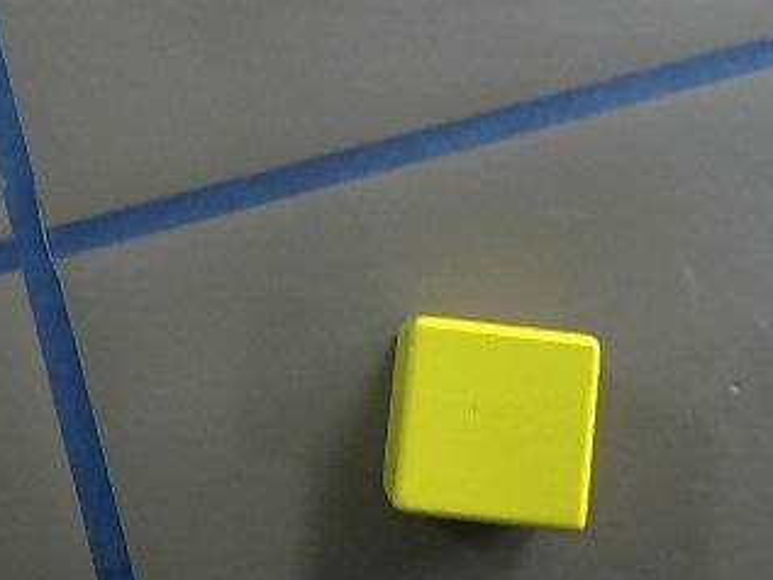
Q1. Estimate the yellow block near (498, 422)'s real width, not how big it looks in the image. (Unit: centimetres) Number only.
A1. 5.3

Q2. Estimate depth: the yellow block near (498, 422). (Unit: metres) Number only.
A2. 0.286

